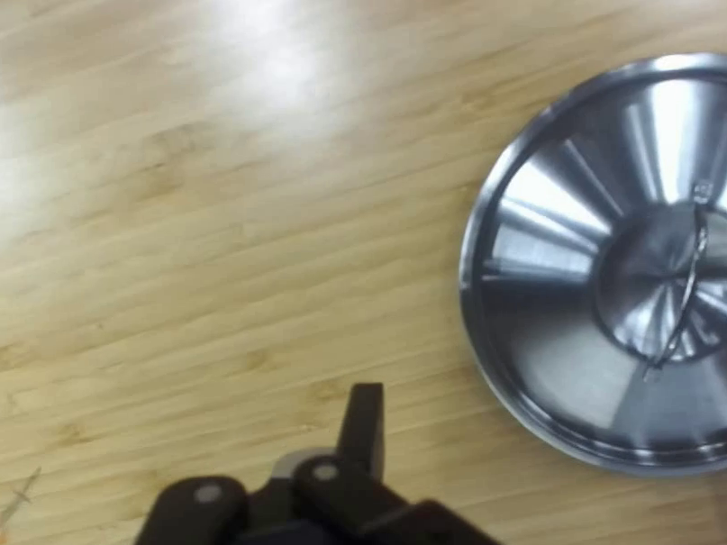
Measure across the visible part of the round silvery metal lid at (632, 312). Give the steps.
Actual span ≈ 12.1 cm
Endpoints: (585, 459), (716, 55)
Span in pixels = √((716 - 585)² + (459 - 55)²) = 425 px
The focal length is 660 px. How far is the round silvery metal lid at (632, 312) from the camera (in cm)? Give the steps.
Depth = focal length · actual span / span in pixels = 660 · 12.1 / 425 = 18.8 cm
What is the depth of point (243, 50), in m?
0.183
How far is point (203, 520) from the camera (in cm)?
10.0
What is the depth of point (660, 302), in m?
0.193
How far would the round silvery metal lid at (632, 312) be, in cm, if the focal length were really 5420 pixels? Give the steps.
Depth = focal length · actual span / span in pixels = 5420 · 12.1 / 425 = 154.3 cm
